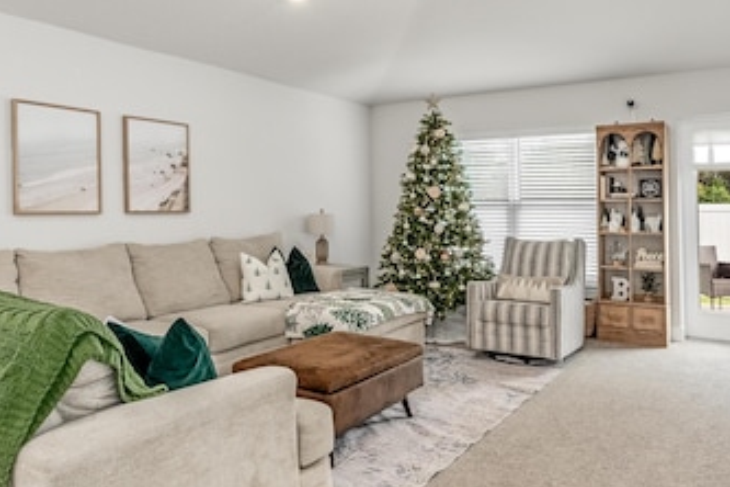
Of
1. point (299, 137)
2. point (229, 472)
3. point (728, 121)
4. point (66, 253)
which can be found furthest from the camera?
point (299, 137)

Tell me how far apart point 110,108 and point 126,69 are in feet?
1.17

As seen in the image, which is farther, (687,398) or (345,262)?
(345,262)

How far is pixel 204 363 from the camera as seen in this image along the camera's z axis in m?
2.20

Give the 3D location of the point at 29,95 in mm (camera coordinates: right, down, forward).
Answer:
(-2287, -1030, 4433)

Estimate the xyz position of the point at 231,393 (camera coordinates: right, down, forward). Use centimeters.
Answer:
(-42, 48, 207)

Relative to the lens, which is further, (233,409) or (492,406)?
(492,406)

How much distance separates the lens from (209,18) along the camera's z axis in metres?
4.71

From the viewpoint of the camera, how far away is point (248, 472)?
6.96 feet

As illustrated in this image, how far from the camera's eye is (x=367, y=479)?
3.04m

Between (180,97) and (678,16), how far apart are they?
4.12 meters

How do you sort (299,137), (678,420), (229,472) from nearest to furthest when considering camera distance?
1. (229,472)
2. (678,420)
3. (299,137)

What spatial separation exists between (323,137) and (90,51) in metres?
2.67

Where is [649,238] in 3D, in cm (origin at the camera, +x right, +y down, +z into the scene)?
(280, -6, 580)

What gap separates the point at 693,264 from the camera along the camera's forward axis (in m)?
5.65

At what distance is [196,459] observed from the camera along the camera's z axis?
6.36ft

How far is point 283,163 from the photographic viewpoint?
6.40m

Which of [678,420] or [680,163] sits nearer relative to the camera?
[678,420]

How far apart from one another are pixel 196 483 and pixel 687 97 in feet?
18.0

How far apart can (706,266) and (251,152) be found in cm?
450

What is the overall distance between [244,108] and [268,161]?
1.87 feet

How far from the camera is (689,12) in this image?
14.5 ft

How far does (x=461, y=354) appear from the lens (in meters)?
5.54
